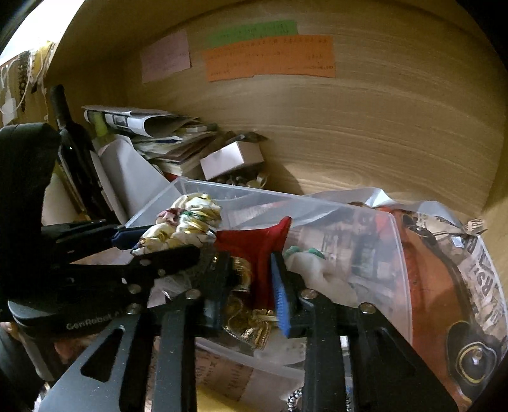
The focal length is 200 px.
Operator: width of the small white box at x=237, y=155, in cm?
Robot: About 3.5 centimetres, judging by the image.
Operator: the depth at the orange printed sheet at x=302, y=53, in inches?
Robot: 7.6 inches, roughly.
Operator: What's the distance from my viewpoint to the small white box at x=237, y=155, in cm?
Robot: About 25.7 centimetres.
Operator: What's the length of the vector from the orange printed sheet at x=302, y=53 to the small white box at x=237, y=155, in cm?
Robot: Around 17.3 centimetres, point to point.
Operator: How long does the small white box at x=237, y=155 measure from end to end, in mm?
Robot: I'd guess 94 millimetres.
